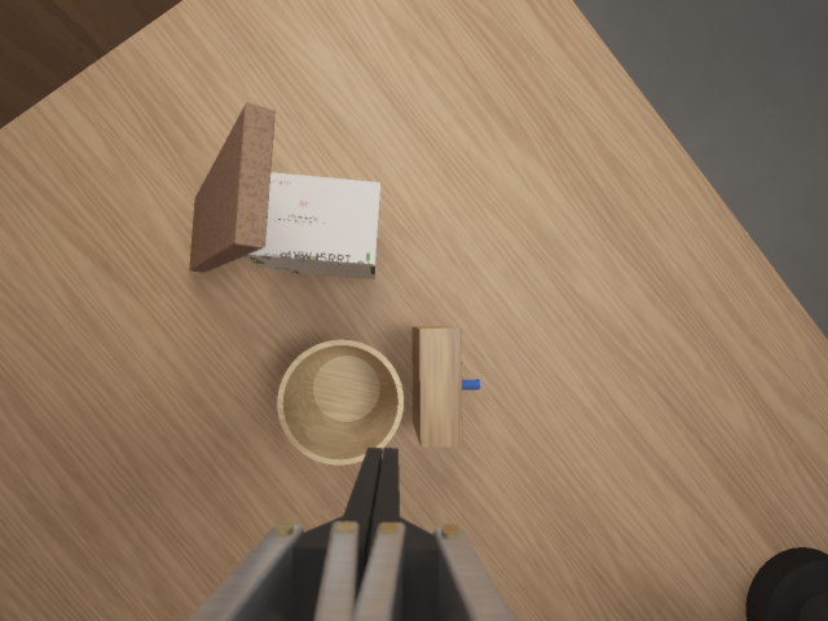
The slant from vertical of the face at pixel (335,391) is 90°.
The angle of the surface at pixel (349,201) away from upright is 90°.
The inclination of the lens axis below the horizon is 85°.
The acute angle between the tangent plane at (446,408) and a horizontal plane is 0°.
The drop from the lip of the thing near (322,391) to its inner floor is 4.8 cm.
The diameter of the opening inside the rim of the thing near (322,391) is 6.6 cm.
